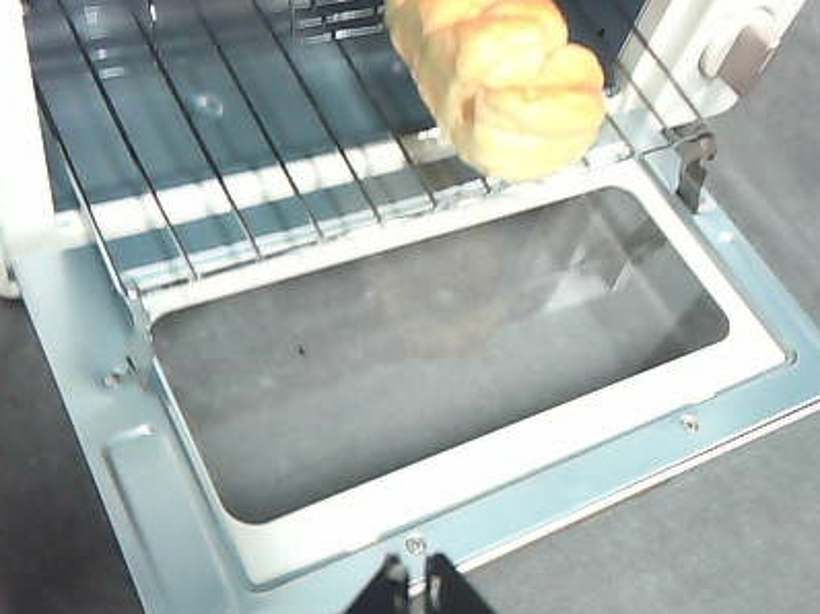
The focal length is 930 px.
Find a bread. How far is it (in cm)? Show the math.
Location: (507, 85)
Endpoints: (421, 93), (555, 5)
Apparent size = √((555 − 421)² + (93 − 5)²) = 160 px
True size ≈ 5.9 cm
Depth = focal length × true size ÷ apparent size = 930 × 5.9 ÷ 160 = 34.3 cm
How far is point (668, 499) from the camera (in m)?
0.382
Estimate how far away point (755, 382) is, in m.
0.372
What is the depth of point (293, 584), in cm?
28.8
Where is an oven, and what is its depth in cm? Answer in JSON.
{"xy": [336, 349], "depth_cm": 38.5}
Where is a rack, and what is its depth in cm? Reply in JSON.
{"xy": [209, 69], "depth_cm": 42.8}
